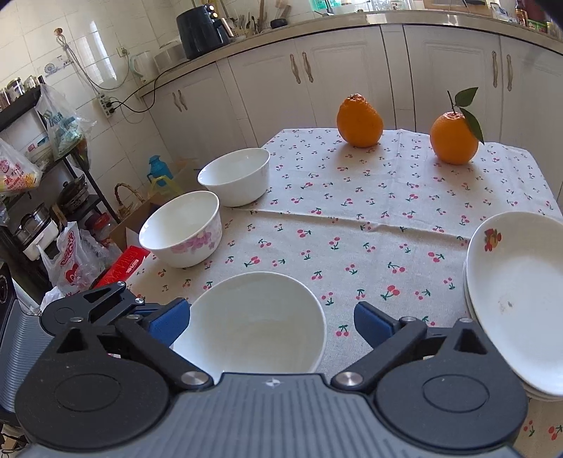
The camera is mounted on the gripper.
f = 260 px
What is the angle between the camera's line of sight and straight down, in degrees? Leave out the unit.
51
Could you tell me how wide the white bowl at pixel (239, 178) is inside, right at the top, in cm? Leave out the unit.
10.4
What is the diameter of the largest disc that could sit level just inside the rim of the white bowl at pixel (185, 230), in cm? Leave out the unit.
10.4
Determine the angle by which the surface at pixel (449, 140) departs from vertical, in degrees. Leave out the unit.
10
